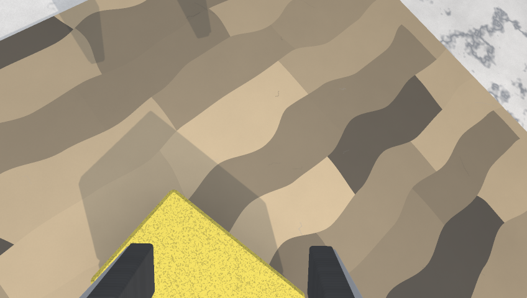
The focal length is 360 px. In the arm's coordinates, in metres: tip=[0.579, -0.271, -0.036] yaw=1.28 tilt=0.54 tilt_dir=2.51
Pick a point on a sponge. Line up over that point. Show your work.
Sponge: at (201, 257)
Where the gripper would land: (218, 270)
Gap right in the picture ~ -0.009 m
Gap up in the picture ~ 0.007 m
Picture right, in the arm's axes = (cos(yaw), sin(yaw)) = (cos(1.28), sin(1.28)) = (0.287, 0.958)
Picture up, in the arm's axes = (-sin(yaw), cos(yaw)) = (-0.958, 0.287)
Move = gap right * picture right + gap up * picture up = -0.009 * (0.287, 0.958) + 0.007 * (-0.958, 0.287) = (-0.009, -0.007) m
New position = tip + move = (0.579, -0.271) + (-0.009, -0.007) = (0.570, -0.278) m
Distance to move = sqrt((-0.009)**2 + (-0.007)**2) = 0.011 m
Lined up to begin with (within 0.02 m)? 0.011 < 0.02, so yes
